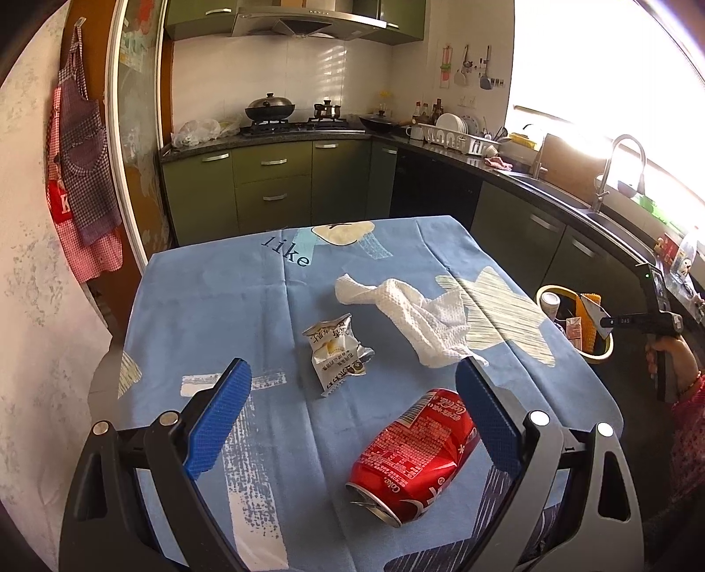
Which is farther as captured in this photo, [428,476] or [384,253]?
[384,253]

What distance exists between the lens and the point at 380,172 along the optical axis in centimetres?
154.3

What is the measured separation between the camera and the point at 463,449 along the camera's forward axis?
0.16 meters

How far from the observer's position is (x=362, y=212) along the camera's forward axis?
181.7 cm

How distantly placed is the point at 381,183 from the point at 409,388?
1.51m

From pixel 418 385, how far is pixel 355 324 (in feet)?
0.35

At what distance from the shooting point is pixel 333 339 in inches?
10.67

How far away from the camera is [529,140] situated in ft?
3.50

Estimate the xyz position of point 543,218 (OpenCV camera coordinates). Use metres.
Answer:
(0.667, -0.246, 0.733)

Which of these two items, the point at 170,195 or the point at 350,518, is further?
the point at 170,195

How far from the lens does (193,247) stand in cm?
41.3

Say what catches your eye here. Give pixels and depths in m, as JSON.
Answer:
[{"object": "blue tablecloth", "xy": [212, 304], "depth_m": 0.331}, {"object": "white paper towel", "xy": [419, 321], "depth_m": 0.294}, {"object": "crumpled silver wrapper", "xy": [335, 352], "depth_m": 0.262}, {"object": "bin", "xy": [573, 321], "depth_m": 0.431}, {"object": "crushed red cola can", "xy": [414, 453], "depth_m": 0.162}, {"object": "sink counter", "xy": [573, 194], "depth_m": 0.907}]

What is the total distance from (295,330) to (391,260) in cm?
21.2

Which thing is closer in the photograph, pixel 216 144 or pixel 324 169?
pixel 216 144

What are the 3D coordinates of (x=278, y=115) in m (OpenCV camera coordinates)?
(-0.434, -1.060, 1.366)

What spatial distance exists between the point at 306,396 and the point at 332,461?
0.232 ft

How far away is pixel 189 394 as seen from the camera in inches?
9.02

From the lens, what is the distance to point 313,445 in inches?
8.18
